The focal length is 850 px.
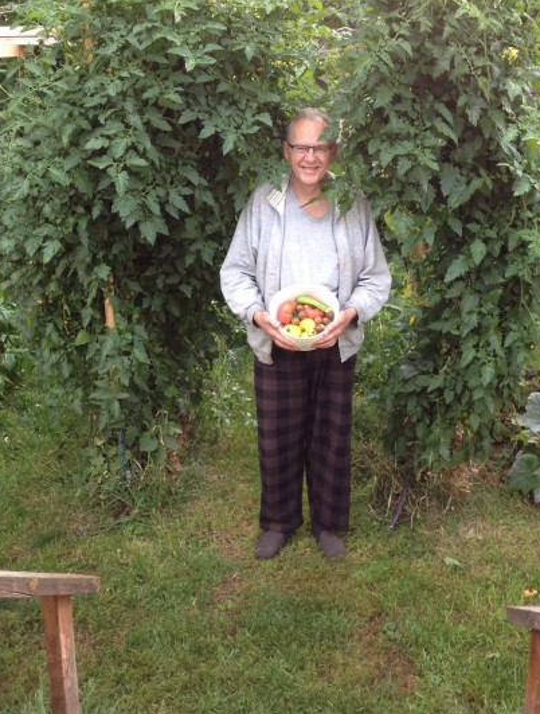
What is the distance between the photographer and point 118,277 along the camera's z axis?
3326mm

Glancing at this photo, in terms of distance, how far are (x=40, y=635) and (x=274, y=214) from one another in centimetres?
166

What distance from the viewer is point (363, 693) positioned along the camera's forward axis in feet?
8.70

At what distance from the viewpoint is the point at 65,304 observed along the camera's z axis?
3404mm

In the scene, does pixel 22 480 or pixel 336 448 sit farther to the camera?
pixel 22 480

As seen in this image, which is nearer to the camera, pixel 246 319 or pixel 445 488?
pixel 246 319

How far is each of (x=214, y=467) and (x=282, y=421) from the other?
0.84m

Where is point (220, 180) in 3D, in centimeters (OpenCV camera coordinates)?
(-19, -69, 328)

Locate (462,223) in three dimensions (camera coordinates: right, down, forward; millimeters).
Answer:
(692, -478, 3032)

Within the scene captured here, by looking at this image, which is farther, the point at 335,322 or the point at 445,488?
the point at 445,488

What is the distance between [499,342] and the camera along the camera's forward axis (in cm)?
304

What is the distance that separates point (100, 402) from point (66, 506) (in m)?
0.56

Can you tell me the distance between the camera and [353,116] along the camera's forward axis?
8.98 feet

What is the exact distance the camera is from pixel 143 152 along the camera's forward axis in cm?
298

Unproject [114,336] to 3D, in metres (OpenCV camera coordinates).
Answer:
(-0.60, -0.08, 3.28)

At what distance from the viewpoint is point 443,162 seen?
2.88 meters

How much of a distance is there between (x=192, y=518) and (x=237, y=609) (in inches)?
23.6

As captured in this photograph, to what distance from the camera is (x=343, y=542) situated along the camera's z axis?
3392 mm

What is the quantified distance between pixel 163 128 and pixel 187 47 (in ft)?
0.94

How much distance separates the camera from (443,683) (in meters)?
2.68

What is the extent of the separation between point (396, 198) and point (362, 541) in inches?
54.7
